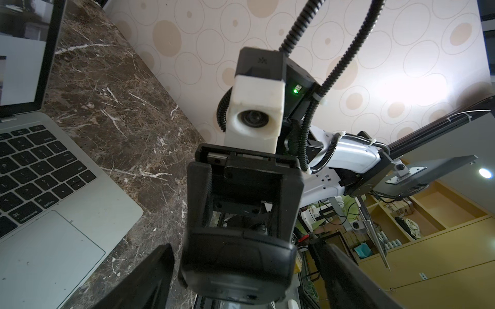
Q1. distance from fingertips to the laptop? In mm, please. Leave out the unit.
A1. 275

